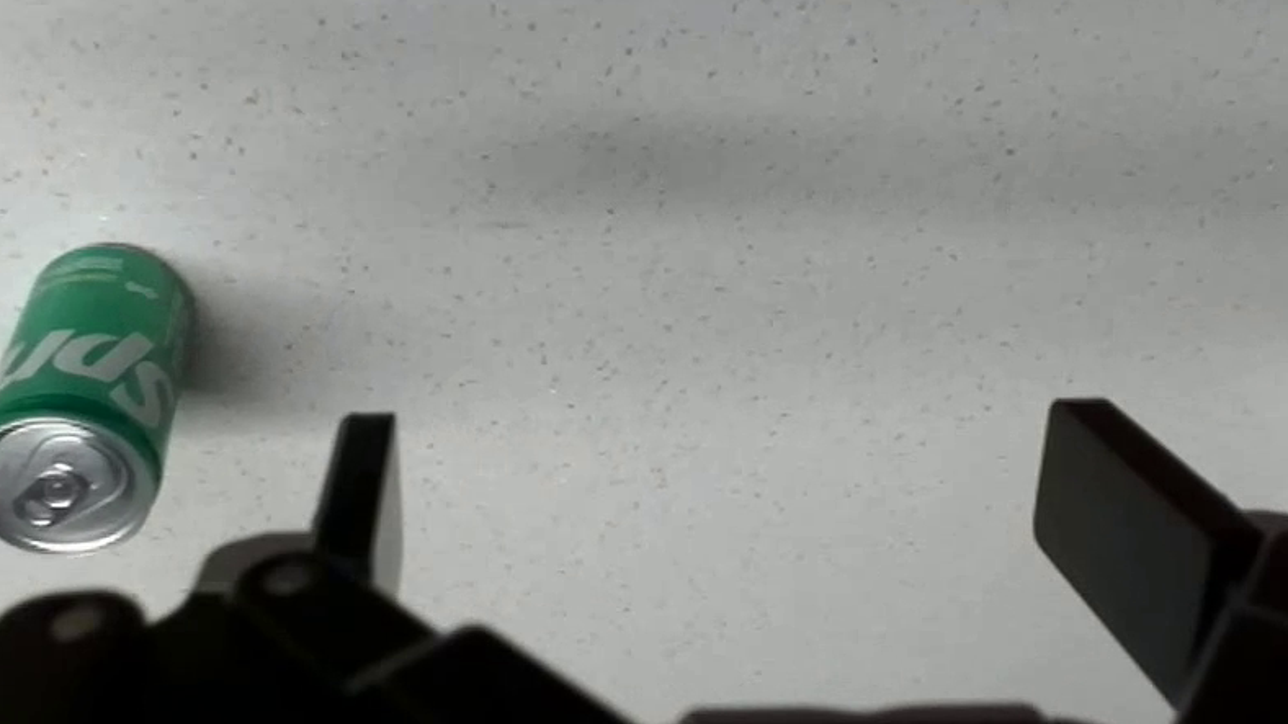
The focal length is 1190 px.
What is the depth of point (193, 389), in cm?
46.4
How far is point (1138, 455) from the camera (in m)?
0.140
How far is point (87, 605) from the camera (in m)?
0.108
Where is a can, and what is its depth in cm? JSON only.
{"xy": [74, 424], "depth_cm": 34.5}
